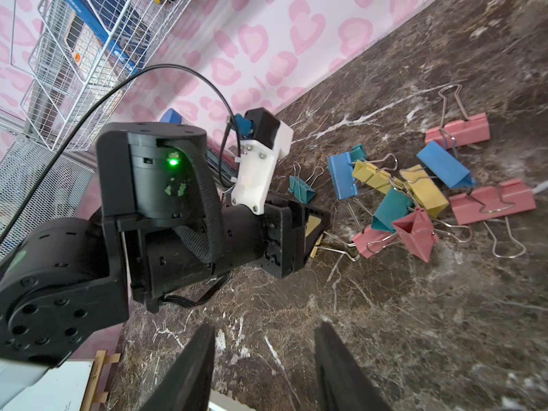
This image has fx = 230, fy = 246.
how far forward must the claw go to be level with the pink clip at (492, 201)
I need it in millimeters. 120
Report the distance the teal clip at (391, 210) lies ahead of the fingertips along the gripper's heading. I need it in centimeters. 15.7
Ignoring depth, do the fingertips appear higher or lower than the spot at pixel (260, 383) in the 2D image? higher
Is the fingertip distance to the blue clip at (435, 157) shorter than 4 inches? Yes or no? no
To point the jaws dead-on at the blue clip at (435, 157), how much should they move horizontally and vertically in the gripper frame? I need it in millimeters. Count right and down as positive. (178, -24)
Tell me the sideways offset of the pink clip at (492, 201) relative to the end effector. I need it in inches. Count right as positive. 7.9
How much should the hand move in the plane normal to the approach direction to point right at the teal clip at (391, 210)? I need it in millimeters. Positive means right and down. (139, 26)
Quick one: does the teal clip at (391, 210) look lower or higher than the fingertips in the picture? higher
